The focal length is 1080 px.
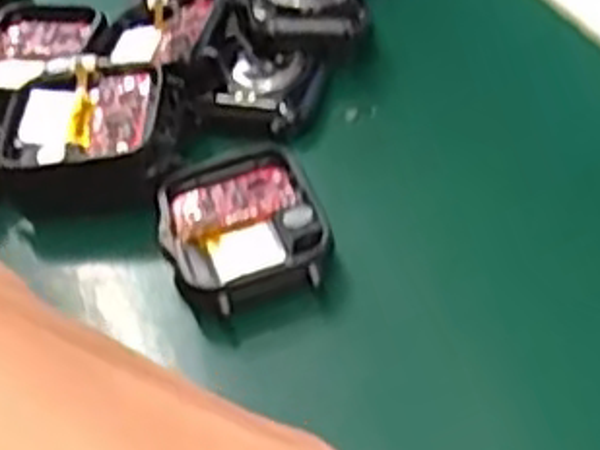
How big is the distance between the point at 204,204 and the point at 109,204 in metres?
0.026

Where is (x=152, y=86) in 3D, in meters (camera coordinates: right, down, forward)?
(-0.039, -0.037, 0.288)

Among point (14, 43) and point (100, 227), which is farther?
point (14, 43)

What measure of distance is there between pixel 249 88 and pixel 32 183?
0.064 m

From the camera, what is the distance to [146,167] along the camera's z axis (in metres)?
0.276

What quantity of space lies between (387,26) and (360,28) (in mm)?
29

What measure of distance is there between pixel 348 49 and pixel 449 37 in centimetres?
3.4

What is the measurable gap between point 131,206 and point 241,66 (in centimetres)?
5.3

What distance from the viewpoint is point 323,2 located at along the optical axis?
310 mm

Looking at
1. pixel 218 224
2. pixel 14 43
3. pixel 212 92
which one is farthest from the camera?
pixel 14 43

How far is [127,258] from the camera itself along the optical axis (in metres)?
0.286

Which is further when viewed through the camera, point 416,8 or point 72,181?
point 416,8

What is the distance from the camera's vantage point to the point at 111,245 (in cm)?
28.5

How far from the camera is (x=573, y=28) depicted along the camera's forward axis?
31.4 centimetres

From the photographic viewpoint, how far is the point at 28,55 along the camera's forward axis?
0.331 metres

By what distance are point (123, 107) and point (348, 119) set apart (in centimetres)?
6.1

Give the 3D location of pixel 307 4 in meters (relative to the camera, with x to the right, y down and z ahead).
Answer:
(0.002, -0.063, 0.309)

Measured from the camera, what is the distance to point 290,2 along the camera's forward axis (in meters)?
0.311

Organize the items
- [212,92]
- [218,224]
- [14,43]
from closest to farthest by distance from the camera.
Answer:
1. [218,224]
2. [212,92]
3. [14,43]

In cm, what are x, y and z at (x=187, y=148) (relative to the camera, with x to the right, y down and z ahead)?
(-2.9, -2.0, 28.1)

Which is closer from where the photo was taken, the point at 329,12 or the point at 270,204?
the point at 270,204

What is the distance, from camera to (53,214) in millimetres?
284

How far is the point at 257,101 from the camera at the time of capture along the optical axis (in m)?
0.299
